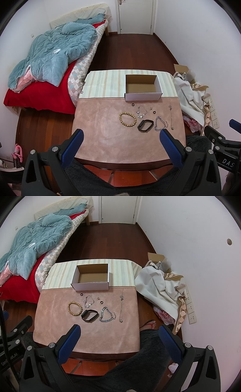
### What's the camera's distance to the desk at (105,135)?
A: 18.5 cm B: 4.1 cm C: 39.6 cm D: 8.7 cm
C: 39.6 cm

### In this picture, how far from the camera is the surface at (60,139)?
A: 55.5 cm B: 38.9 cm C: 112.8 cm D: 79.1 cm
D: 79.1 cm

### Could you estimate how far the surface at (109,156) is from the camera?
A: 190.7 cm B: 108.2 cm C: 34.8 cm D: 61.4 cm
C: 34.8 cm

### Determine whether the surface at (95,122) is located at a distance greater than 30 cm from the camera.
A: No B: Yes
B: Yes

### Which is farther out, the surface at (142,165) or the surface at (72,138)?
A: the surface at (142,165) B: the surface at (72,138)
A: the surface at (142,165)

### Checking: how far is the surface at (144,26) from my camera right now?
A: 108.4 cm B: 170.7 cm
B: 170.7 cm

